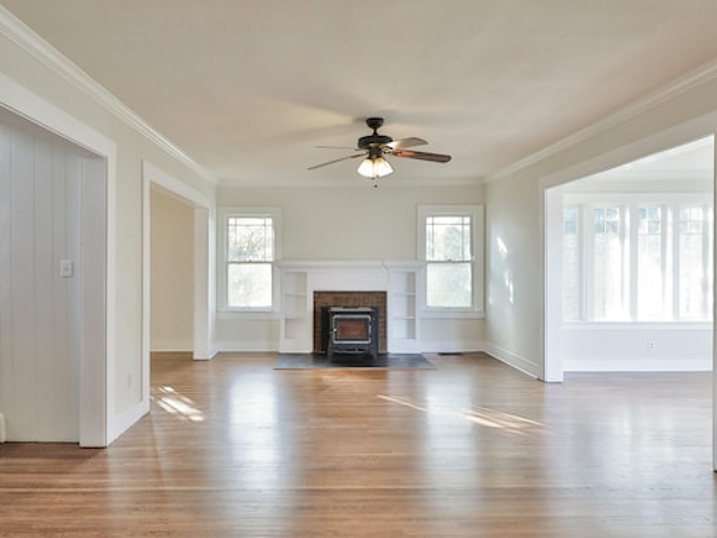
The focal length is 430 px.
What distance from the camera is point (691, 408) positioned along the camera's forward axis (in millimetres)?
4195

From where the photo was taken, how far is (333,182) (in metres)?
6.56

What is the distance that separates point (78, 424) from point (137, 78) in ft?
8.43

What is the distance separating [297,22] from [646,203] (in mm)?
5403

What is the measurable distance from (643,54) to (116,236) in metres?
3.81

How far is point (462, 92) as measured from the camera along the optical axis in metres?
3.20

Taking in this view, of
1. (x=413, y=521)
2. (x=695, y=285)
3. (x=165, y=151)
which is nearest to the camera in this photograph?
(x=413, y=521)

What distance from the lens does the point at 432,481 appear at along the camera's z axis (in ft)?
8.83

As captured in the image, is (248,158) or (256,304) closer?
(248,158)

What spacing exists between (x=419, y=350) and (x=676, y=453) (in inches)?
147

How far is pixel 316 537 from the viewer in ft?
6.97

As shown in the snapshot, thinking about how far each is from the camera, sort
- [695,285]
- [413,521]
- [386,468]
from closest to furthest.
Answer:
[413,521] → [386,468] → [695,285]

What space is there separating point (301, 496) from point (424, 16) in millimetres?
2682

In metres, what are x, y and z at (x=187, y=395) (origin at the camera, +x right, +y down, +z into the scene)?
(-1.78, 1.31, 4.46)

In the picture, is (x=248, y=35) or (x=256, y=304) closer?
(x=248, y=35)

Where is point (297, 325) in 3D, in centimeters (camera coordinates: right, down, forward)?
(-96, 86, 665)

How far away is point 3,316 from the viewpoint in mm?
3151

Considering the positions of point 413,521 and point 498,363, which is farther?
point 498,363

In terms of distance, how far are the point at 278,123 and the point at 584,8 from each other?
2485 millimetres

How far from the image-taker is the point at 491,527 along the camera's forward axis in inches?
88.2

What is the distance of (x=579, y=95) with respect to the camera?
3.31m

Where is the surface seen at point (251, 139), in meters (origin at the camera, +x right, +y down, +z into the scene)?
(-1.09, -1.32, 4.36)

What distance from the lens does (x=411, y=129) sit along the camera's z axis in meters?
4.06
